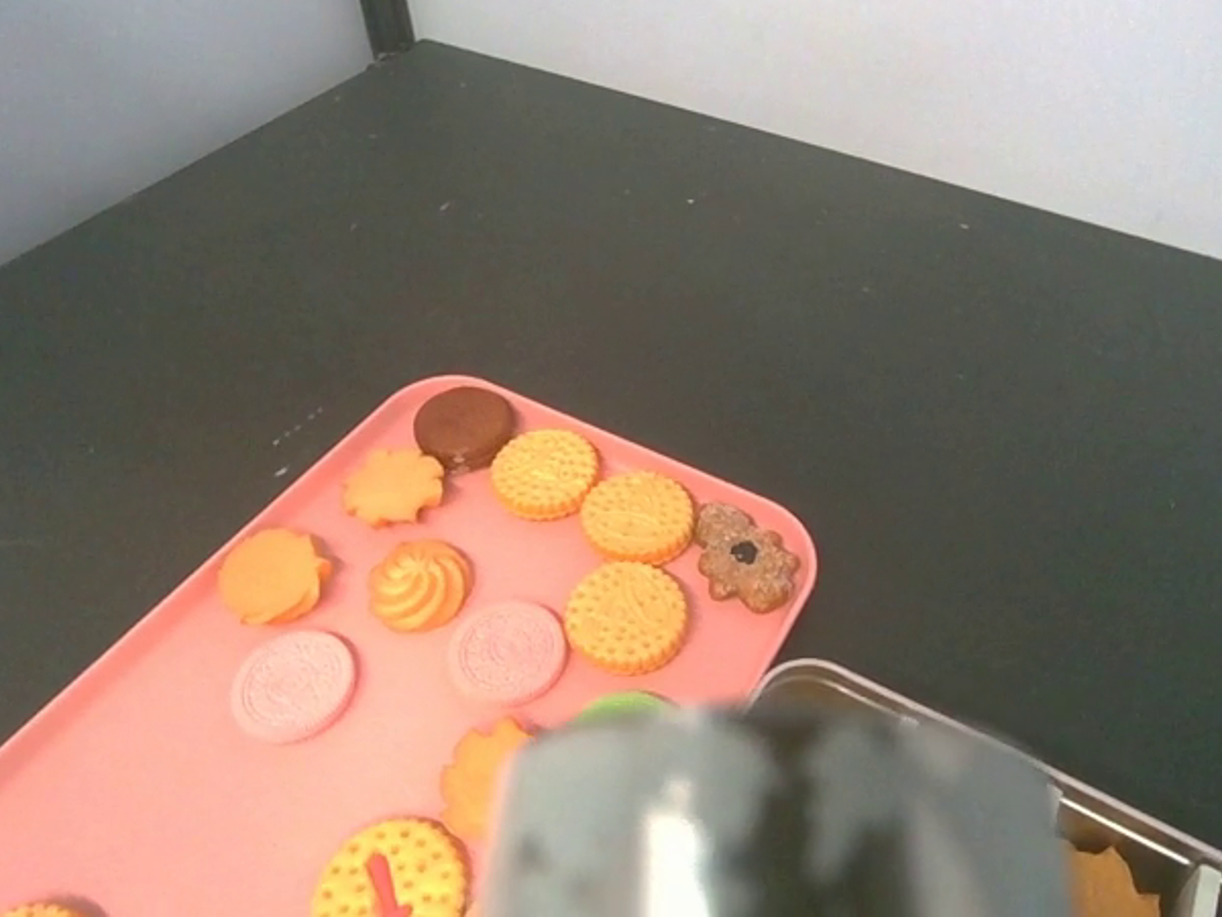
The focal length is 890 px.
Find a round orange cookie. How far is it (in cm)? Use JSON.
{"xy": [412, 840], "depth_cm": 28.6}
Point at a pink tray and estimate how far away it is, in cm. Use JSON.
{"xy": [131, 810], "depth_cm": 30.0}
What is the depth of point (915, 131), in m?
0.587
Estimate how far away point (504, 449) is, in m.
0.400
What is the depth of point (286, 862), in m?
0.287
